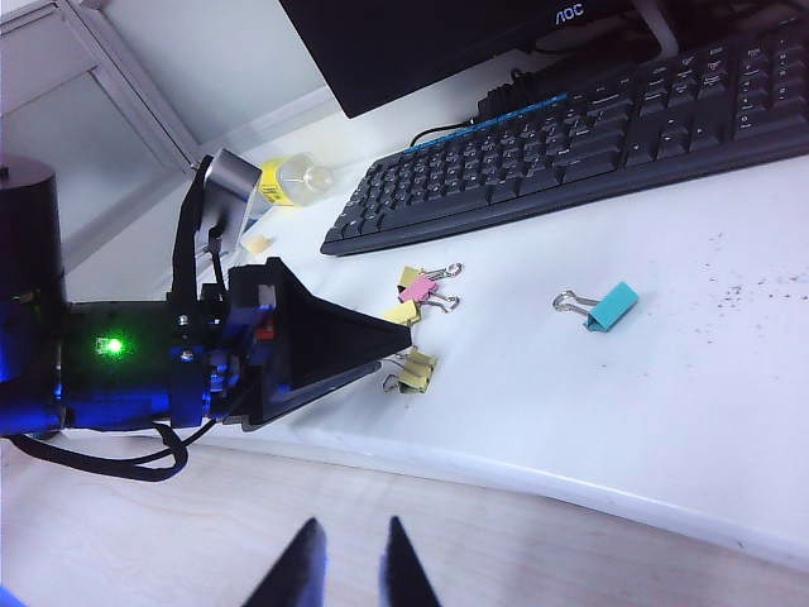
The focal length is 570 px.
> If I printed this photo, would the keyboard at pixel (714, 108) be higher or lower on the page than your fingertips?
higher
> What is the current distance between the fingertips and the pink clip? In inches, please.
12.3
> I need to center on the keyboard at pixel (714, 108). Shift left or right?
right
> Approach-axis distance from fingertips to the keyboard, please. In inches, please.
12.4
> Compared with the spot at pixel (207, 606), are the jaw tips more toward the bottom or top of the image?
top
